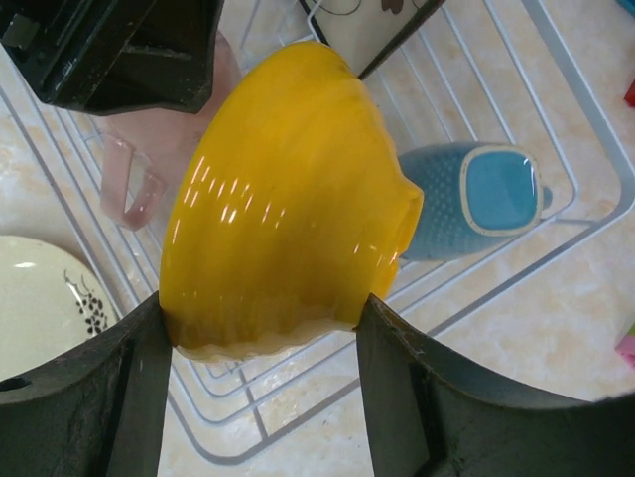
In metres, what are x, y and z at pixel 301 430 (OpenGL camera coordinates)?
(-0.013, -0.150, -0.334)

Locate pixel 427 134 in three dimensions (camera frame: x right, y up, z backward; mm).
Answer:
(93, 89, -377)

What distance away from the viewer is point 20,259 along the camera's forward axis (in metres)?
0.278

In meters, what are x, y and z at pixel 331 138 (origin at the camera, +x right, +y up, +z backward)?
(0.004, 0.028, -0.123)

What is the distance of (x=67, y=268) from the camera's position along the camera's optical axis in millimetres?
285

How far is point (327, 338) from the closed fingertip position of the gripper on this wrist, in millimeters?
203

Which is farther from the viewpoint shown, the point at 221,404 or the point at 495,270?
the point at 495,270

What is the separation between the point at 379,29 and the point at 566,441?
27.8 cm

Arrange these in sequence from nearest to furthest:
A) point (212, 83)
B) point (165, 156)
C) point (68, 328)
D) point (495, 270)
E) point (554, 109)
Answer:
point (212, 83) → point (165, 156) → point (68, 328) → point (495, 270) → point (554, 109)

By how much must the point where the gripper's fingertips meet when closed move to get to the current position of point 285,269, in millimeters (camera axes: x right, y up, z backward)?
(8, 13, 27)

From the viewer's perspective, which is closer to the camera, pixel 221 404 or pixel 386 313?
pixel 386 313

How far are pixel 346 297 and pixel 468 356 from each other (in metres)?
0.279

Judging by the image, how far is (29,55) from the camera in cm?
10.5

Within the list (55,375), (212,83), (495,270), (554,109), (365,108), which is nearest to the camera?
(55,375)

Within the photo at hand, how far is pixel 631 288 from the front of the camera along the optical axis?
0.422 metres

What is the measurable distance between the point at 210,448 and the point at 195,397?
0.040m

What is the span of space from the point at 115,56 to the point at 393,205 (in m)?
0.089

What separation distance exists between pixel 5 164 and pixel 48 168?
2.9 centimetres

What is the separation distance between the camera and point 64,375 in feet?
0.243

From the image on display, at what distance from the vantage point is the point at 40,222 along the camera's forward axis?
29.2 centimetres

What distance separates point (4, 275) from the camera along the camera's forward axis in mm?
278

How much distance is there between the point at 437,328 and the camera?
1.196ft

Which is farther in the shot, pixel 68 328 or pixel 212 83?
pixel 68 328

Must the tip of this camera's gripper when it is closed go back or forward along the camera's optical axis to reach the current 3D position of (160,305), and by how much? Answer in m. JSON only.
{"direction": "back", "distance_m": 0.028}

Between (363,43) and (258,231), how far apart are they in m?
0.229

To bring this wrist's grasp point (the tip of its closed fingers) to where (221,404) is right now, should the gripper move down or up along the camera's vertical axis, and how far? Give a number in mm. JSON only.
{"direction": "down", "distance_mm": 104}

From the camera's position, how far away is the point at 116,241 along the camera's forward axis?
1.004ft
